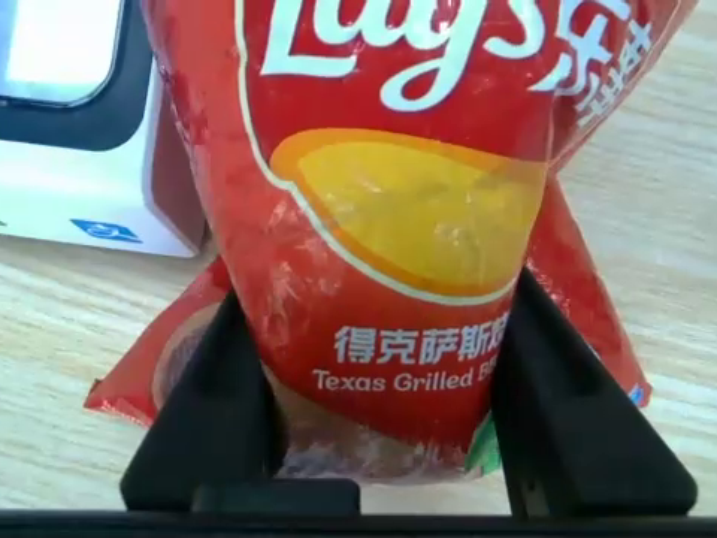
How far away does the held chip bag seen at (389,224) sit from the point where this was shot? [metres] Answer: I'd say 0.07 metres.
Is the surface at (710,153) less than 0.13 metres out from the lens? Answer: no
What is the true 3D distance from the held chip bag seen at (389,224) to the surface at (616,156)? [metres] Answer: 0.16 metres
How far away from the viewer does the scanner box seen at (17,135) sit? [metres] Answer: Estimated at 0.12 metres.
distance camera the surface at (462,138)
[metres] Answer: The camera is 0.06 metres from the surface at (462,138).
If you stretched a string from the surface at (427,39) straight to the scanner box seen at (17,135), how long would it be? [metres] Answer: They're about 0.12 metres apart.
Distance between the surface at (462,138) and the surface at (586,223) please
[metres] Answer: I'd say 0.14 metres.
